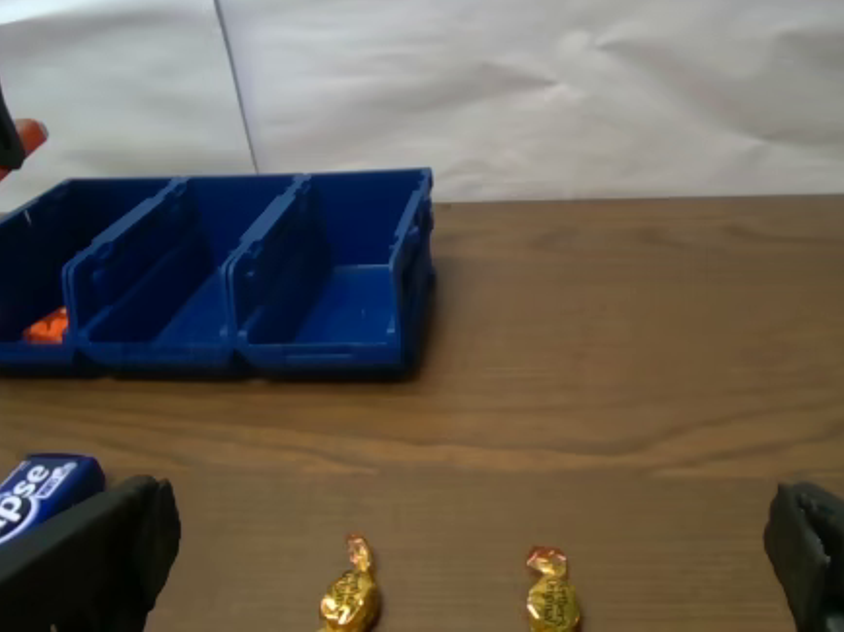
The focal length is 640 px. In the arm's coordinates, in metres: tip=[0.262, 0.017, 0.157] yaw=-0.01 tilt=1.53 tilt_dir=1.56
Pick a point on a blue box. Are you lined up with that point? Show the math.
Blue box: pixel (51, 483)
Going straight down, the gripper lands: below the image
Error right in the image ≈ -0.215 m
Error up in the image ≈ 0.136 m
Image right, in the arm's axes = (cos(yaw), sin(yaw)) = (cos(-0.01), sin(-0.01)) = (1.000, -0.010)
Image up, in the arm's axes = (-sin(yaw), cos(yaw)) = (0.010, 1.000)
Move = error right × image right + error up × image up = -0.215 × (1.000, -0.010) + 0.136 × (0.010, 1.000) = (-0.214, 0.138) m
Goal = tip + move = (0.262, 0.017) + (-0.214, 0.138) = (0.048, 0.155) m
Length of the move = √((-0.214)² + 0.138²) = 0.255 m
Lined up (within 0.02 m)? 0.255 ≥ 0.02, so no
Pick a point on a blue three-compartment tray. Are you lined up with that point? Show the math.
Blue three-compartment tray: pixel (259, 273)
Going straight down, the gripper lands: below the image
Error right in the image ≈ -0.145 m
Error up in the image ≈ 0.264 m
Image right, in the arm's axes = (cos(yaw), sin(yaw)) = (cos(-0.01), sin(-0.01)) = (1.000, -0.010)
Image up, in the arm's axes = (-sin(yaw), cos(yaw)) = (0.010, 1.000)
Move = error right × image right + error up × image up = -0.145 × (1.000, -0.010) + 0.264 × (0.010, 1.000) = (-0.142, 0.265) m
Goal = tip + move = (0.262, 0.017) + (-0.142, 0.265) = (0.120, 0.282) m
Length of the move = √((-0.142)² + 0.265²) = 0.301 m
Lined up (within 0.02 m)? 0.301 ≥ 0.02, so no
